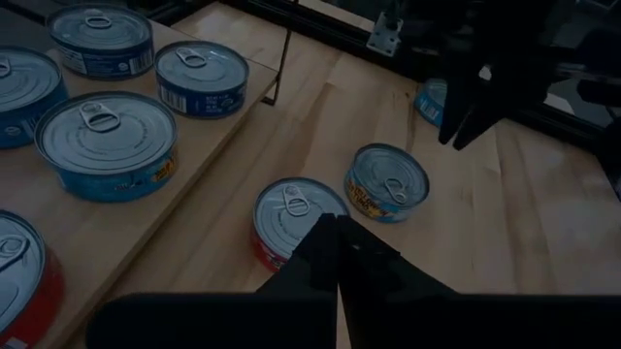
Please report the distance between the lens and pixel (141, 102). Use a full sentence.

From where the picture was taken, pixel (141, 102) is about 24.4 centimeters away.

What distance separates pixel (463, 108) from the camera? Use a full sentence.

The z-distance from the camera to pixel (463, 108) is 26.6 centimeters.

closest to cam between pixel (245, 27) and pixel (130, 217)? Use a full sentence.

Looking at pixel (245, 27) and pixel (130, 217), the camera sits closer to pixel (130, 217).

